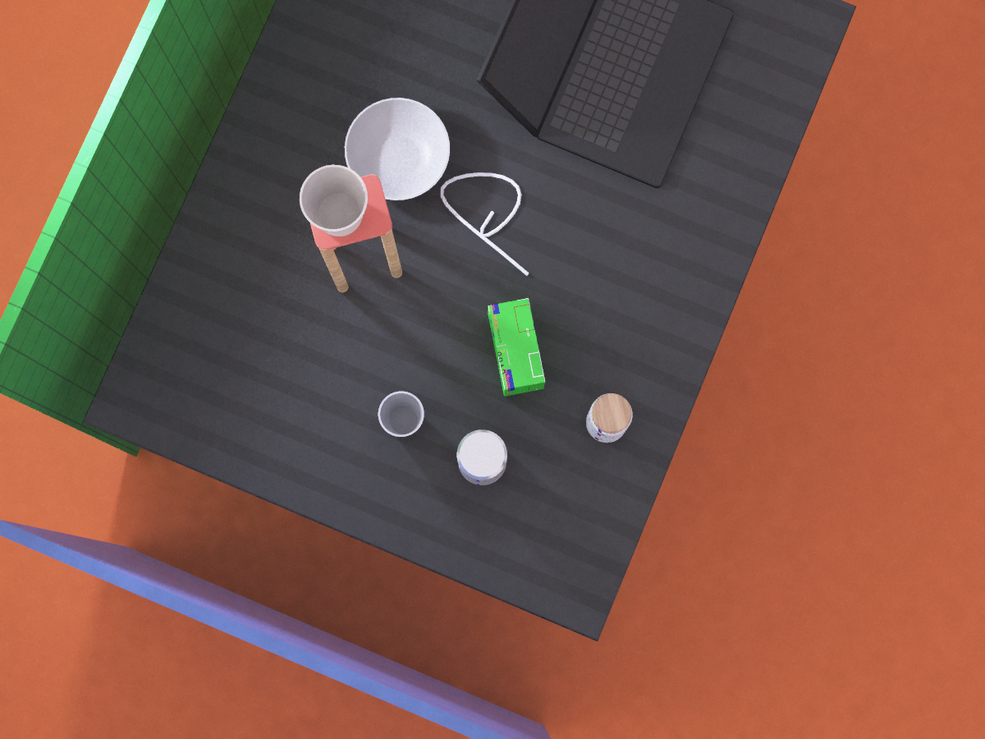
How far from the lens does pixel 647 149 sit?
2716 millimetres

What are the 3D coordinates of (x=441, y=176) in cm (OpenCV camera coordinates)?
(-7.9, -29.7, 266.8)

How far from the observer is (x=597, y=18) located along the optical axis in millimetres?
2746

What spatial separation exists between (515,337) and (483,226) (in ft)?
0.674

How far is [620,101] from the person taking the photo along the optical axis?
272.6 centimetres

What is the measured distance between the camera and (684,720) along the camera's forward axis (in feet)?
10.877

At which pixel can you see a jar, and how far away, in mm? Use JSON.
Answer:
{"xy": [609, 417], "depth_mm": 2540}

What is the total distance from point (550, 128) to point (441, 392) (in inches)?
17.68

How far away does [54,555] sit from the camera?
2.479 meters

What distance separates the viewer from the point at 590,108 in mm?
2724

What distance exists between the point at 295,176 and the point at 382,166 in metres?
0.137

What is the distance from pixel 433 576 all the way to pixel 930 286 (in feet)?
3.719

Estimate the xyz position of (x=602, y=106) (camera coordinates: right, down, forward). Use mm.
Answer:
(172, -412, 2725)

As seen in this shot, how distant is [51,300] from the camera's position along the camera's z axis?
2.495m

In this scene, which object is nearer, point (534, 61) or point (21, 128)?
point (534, 61)

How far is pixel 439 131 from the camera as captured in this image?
2695mm

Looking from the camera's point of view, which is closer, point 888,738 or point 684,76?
point 684,76

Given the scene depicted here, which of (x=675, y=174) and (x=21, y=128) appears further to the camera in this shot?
(x=21, y=128)
